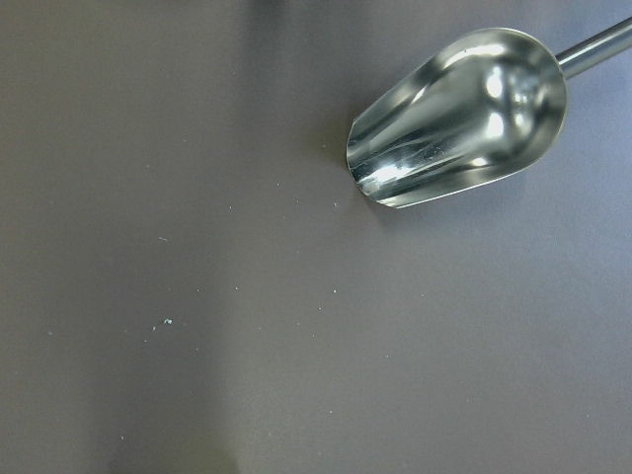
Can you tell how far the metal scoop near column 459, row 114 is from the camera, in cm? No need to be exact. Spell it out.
thirty-one centimetres
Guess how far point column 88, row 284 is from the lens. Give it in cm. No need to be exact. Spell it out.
thirty-one centimetres
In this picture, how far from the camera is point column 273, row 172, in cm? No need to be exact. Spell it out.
thirty-two centimetres
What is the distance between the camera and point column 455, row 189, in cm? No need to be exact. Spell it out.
thirty-one centimetres
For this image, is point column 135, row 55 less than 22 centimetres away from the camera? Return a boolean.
false
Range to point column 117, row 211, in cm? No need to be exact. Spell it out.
thirty-one centimetres
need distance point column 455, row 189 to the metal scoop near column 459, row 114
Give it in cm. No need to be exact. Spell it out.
five centimetres
